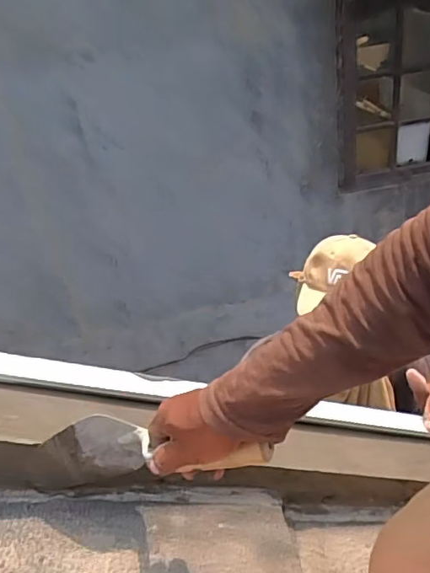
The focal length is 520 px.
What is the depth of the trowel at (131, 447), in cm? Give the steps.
Endpoints: (35, 477), (272, 449)
Real size ≈ 23.6 cm
Size in pixels = √((272 − 35)² + (477 − 449)²) = 239 px
Distance from the camera = focal length × real size / size in pixels = 520 × 23.6 / 239 = 51.3 cm
